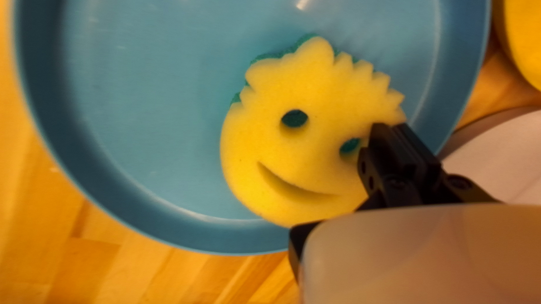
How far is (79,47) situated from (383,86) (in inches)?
5.84

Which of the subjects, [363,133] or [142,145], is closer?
[363,133]

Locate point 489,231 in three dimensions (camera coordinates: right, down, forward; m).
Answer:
(0.053, 0.019, 0.071)

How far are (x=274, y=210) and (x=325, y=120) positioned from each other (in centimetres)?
5.8

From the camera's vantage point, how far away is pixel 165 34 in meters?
0.152

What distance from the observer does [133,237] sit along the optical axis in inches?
8.91

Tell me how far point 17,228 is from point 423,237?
24.0 cm

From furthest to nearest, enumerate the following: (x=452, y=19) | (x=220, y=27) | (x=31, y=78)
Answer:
(x=452, y=19) → (x=220, y=27) → (x=31, y=78)

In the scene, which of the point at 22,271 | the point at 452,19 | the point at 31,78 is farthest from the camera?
the point at 22,271

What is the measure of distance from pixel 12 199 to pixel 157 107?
110mm

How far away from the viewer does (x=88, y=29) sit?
0.466ft

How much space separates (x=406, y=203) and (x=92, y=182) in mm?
162

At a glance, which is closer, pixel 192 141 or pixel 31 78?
pixel 31 78

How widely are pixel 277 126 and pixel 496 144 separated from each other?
0.226m

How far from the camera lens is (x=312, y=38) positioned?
13.7 cm

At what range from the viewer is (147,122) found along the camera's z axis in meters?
0.175

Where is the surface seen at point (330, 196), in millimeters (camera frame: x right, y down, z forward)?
(36, 27, 170)

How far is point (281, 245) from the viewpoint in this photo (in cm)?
23.8

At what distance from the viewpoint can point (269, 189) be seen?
0.537 feet

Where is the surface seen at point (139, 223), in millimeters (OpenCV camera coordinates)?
(-83, 47, 192)

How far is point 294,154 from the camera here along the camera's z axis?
157 mm

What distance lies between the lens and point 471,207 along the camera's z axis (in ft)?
0.258

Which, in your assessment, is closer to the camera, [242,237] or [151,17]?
[151,17]
